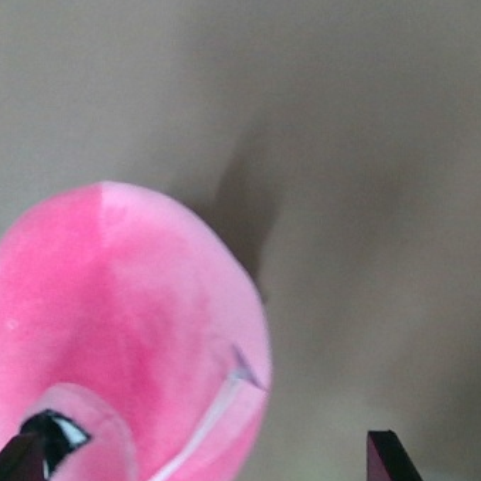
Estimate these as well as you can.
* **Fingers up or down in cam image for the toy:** up
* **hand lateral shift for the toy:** left 31 mm
